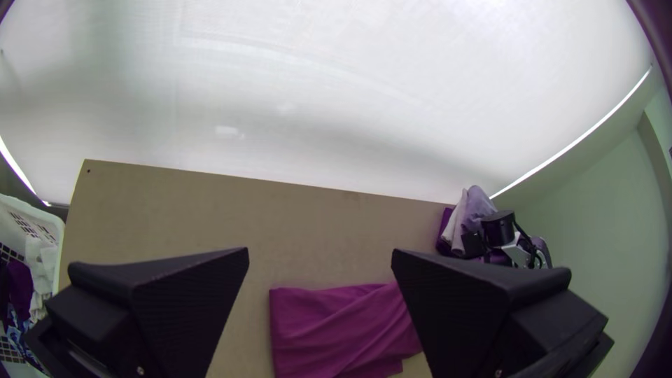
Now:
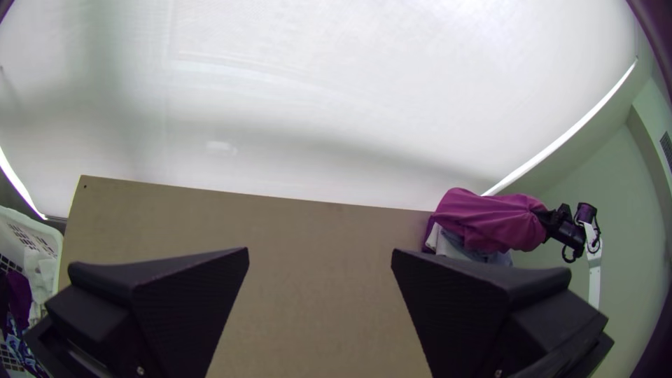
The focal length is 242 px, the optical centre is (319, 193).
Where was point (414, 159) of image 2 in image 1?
[432, 150]
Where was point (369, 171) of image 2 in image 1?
[386, 160]
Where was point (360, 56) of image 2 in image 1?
[385, 39]
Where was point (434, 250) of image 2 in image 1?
[449, 243]
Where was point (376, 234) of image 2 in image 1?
[391, 225]
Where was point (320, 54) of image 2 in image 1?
[344, 35]
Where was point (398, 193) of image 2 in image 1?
[413, 184]
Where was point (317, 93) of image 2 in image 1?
[338, 76]
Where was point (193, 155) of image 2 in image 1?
[204, 139]
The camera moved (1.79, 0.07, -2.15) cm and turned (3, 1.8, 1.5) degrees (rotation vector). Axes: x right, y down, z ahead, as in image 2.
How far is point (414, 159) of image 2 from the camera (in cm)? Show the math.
Same point in image 1: (432, 150)
Lens distortion: too large to triangulate
Depth by eye ~ 59.5 cm
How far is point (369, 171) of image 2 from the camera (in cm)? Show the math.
Same point in image 1: (386, 160)
Lens distortion: small
Corrected for the turn = (386, 160) rotated by (-3, -1.8, -1.5) degrees = (377, 171)
Disparity in x = 377 - 369 = 8 px, too small to triangulate
Depth by eye ~ 60.2 cm
